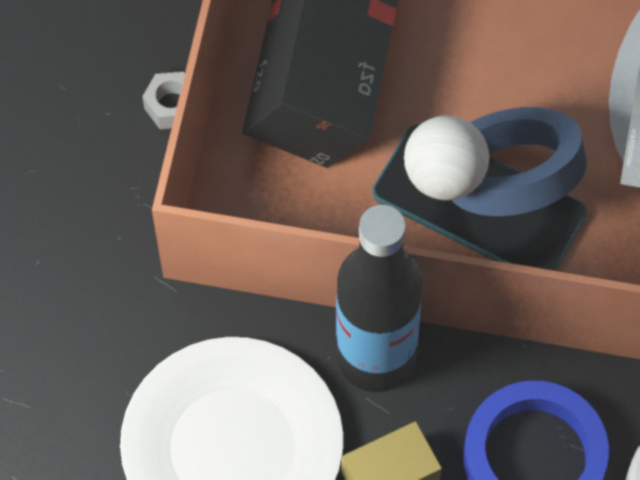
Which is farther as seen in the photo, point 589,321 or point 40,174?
point 40,174

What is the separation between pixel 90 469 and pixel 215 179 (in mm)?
253

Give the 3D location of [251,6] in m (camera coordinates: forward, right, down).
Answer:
(1.842, -0.055, -0.189)

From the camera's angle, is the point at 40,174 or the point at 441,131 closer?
the point at 441,131

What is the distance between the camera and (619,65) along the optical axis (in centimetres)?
181.0

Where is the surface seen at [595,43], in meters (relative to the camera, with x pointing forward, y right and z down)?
(1.826, 0.221, -0.158)

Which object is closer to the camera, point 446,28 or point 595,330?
point 595,330

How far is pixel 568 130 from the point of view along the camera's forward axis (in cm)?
172.3

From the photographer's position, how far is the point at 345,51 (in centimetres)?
173.5

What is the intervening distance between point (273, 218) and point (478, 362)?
196 millimetres

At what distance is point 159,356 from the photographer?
1.719 meters

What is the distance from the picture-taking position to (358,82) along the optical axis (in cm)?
173.2

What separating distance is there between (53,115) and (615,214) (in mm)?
449

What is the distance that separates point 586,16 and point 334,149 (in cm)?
24.8

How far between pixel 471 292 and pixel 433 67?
0.236 m

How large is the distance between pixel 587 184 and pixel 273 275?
26.3cm

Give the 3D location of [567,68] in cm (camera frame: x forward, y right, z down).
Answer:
(181.7, 19.7, -13.7)

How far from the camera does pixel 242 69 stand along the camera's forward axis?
1.818 meters

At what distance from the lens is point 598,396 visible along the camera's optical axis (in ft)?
5.587

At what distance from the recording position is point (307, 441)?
1680 millimetres

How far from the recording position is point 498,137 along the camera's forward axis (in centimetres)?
176.2
